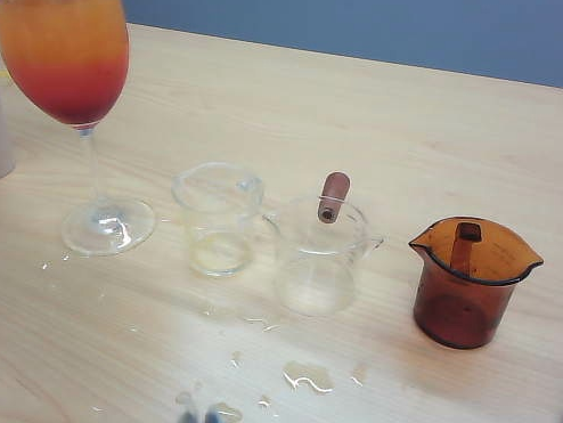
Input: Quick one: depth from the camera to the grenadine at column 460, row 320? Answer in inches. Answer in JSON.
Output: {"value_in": 11.8}
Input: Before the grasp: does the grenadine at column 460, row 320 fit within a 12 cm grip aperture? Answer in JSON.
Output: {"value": true}
